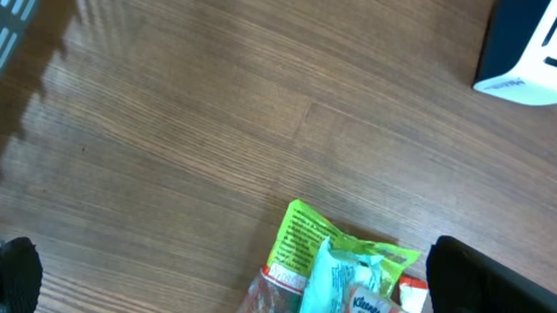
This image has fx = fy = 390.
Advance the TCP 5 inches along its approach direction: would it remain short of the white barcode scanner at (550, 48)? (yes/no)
yes
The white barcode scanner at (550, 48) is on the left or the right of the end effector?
right
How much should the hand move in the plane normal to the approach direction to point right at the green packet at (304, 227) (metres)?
right 0.06 metres, down 0.16 metres
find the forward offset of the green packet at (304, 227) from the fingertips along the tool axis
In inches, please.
8 inches
